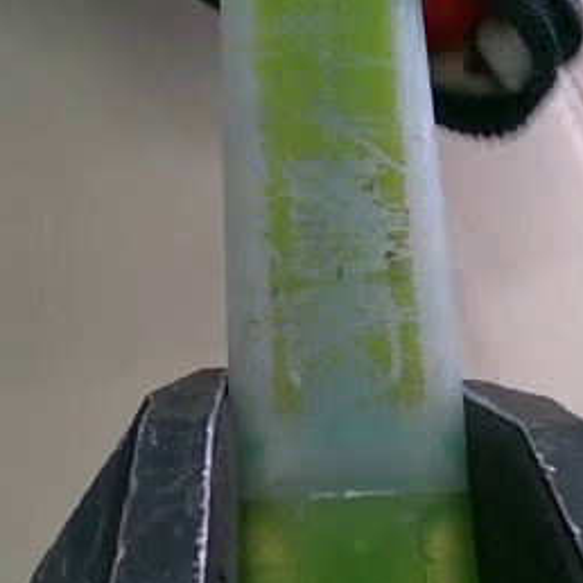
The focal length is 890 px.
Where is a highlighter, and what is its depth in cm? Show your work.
Location: (337, 281)
Endpoints: (229, 366), (457, 362)
Apparent span = √((457 - 229)² + (366 - 362)²) = 228 px
Physical span ≈ 2.3 cm
Distance from the camera = focal length × physical span / apparent span = 890 × 2.3 / 228 = 9.0 cm
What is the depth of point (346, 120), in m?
0.10
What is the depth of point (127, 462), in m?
0.07
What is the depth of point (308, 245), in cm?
9.1
